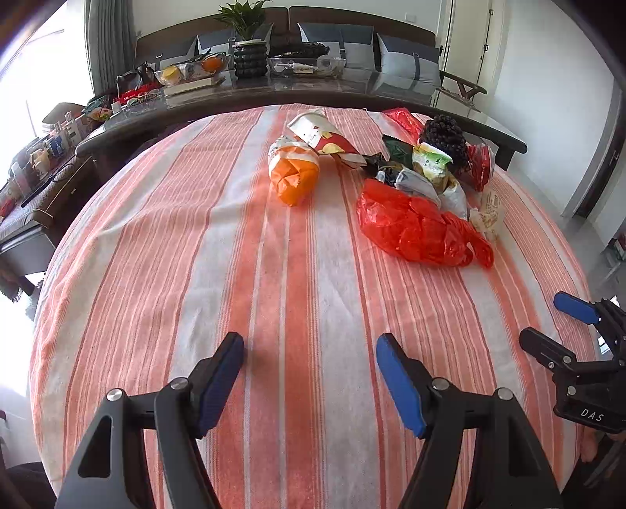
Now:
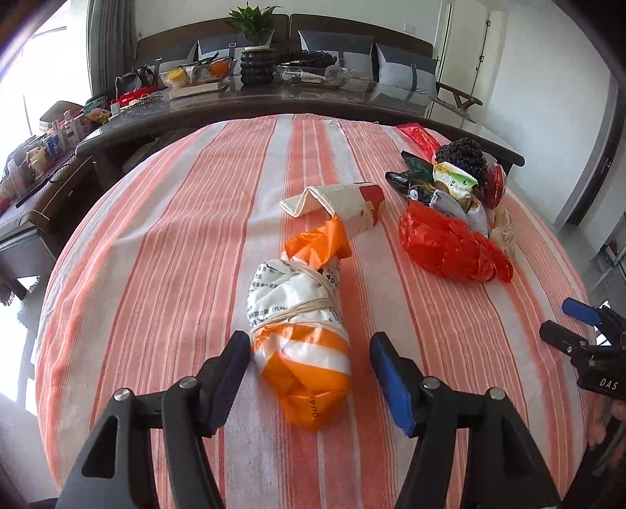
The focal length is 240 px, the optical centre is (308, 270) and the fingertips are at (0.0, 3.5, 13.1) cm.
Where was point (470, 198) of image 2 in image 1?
[446, 177]
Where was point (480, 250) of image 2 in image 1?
[447, 230]
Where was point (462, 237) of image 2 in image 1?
[424, 216]
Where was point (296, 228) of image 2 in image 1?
[255, 215]
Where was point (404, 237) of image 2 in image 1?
[360, 218]
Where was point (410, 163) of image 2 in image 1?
[390, 146]
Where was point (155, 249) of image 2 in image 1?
[131, 239]
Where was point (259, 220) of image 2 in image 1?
[223, 208]
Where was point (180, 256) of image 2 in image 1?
[151, 244]
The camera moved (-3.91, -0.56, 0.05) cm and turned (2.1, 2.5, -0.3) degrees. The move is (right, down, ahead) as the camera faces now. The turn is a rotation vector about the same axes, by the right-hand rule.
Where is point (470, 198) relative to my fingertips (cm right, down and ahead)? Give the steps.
In image 1: (446, 177)
Lens distortion: too large to triangulate
Depth ≈ 17.7 cm
Right of the camera ≈ 14.9 cm
Down from the camera ≈ -6.6 cm
From the fingertips = (right, down, depth) - fingertips = (14.9, -6.6, 17.7) - (0.0, 3.5, 13.1) = (14.9, -10.1, 4.6) cm
Would the fingertips close on that exact spot? no
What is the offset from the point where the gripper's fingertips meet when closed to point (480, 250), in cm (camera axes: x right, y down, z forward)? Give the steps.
In image 1: (447, 230)
Lens distortion: too large to triangulate
Depth ≈ 14.0 cm
Right of the camera ≈ 12.3 cm
Down from the camera ≈ -1.4 cm
From the fingertips = (right, down, depth) - fingertips = (12.3, -1.4, 14.0) - (0.0, 3.5, 13.1) = (12.3, -4.9, 0.9) cm
Would the fingertips close on that exact spot? no
